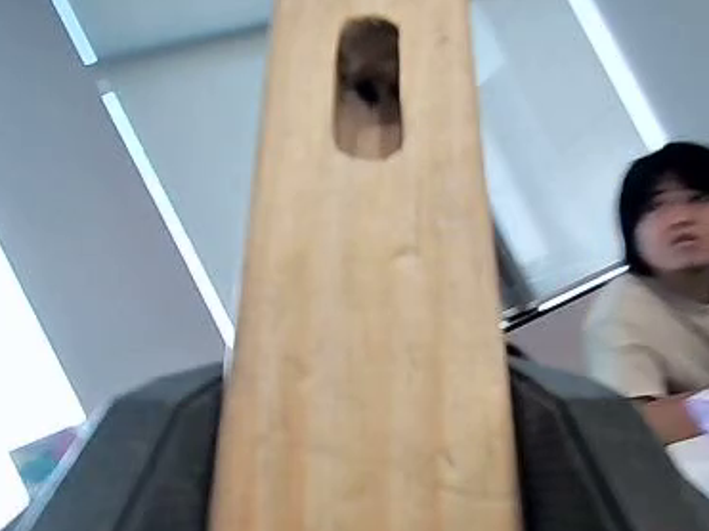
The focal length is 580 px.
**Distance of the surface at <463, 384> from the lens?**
0.071 metres

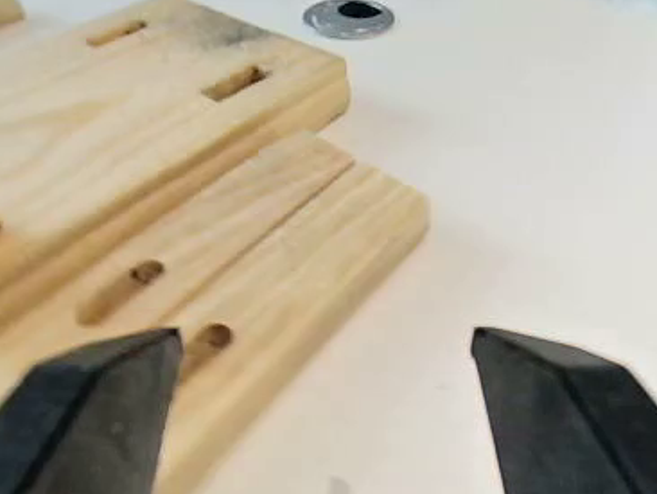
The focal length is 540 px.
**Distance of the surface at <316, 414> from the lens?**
0.151 metres

